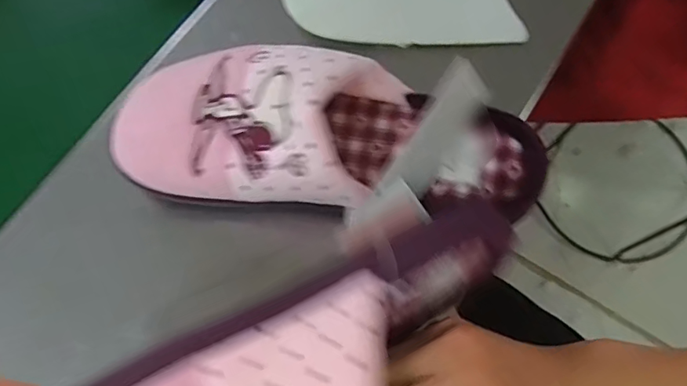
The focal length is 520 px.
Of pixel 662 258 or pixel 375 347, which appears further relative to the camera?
pixel 662 258

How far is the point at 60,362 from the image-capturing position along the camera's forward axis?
0.305m

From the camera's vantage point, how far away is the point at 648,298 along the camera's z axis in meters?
1.040

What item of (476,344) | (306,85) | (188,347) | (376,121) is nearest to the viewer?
(188,347)

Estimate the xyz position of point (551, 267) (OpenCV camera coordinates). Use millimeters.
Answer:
(408, 147, 1019)

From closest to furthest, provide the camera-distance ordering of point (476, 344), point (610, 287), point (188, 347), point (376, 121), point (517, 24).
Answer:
point (188, 347) < point (476, 344) < point (376, 121) < point (517, 24) < point (610, 287)

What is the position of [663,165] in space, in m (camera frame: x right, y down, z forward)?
(0.656, -0.055, 1.067)

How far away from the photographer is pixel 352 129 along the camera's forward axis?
318 mm

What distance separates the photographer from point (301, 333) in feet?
0.675

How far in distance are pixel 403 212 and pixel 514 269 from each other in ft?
2.663

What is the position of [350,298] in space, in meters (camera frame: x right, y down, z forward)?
(0.003, 0.043, 0.214)

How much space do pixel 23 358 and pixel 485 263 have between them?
0.271m

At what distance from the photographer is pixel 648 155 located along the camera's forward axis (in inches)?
41.53

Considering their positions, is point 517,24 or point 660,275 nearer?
point 517,24

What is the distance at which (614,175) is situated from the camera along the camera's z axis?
107.1cm

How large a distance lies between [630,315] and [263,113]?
983 millimetres

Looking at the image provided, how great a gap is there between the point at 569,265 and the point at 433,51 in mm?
806

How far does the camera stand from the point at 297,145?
26.5cm

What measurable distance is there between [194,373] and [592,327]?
97.2 centimetres

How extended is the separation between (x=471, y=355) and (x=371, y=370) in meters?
0.045

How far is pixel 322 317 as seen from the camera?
0.210 meters

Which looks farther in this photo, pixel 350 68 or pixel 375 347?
pixel 350 68

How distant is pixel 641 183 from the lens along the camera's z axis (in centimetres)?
107.9
